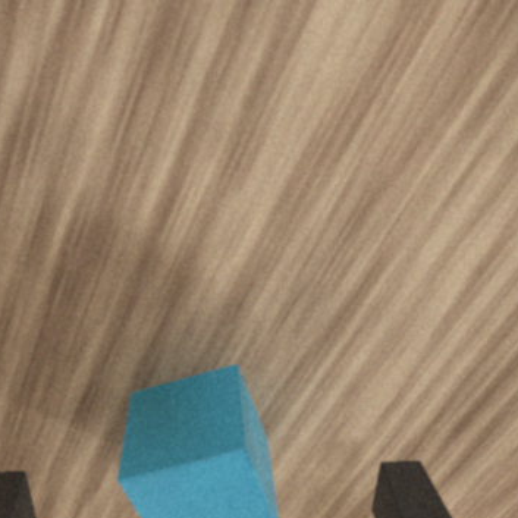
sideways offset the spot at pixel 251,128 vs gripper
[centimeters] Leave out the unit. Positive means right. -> +1
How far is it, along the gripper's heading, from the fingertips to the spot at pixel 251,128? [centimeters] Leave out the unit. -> 2
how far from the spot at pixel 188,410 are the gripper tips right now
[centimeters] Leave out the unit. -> 2
